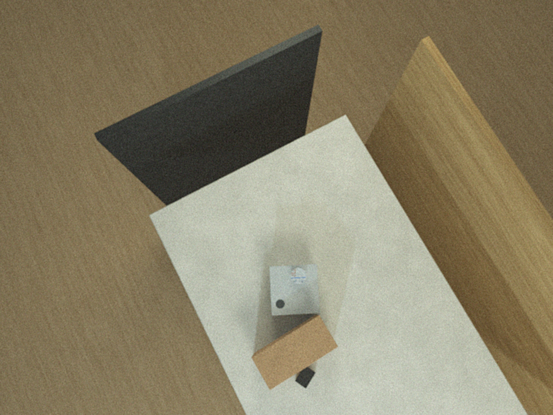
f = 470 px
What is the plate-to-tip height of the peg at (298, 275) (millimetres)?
12

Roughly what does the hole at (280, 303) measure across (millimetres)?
22

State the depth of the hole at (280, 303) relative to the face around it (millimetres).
24

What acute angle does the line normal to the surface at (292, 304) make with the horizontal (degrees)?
90

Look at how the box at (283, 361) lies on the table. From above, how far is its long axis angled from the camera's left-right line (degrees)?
31

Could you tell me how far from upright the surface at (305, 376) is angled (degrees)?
90

